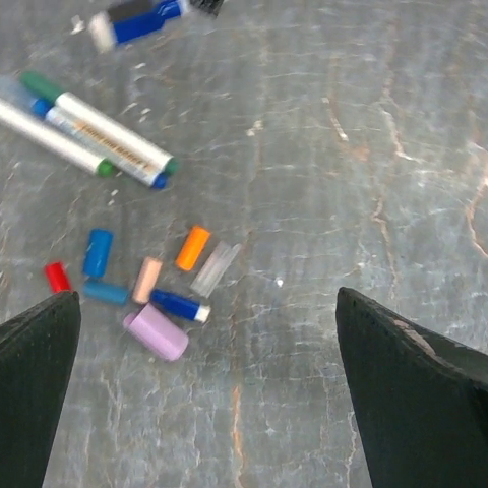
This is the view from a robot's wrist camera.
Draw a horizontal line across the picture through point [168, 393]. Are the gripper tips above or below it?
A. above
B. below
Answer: A. above
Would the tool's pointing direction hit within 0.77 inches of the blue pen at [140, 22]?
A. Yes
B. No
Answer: B. No
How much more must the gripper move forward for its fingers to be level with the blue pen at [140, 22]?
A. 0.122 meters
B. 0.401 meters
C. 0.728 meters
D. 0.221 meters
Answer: A. 0.122 meters
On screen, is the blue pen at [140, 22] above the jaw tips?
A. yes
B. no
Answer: A. yes
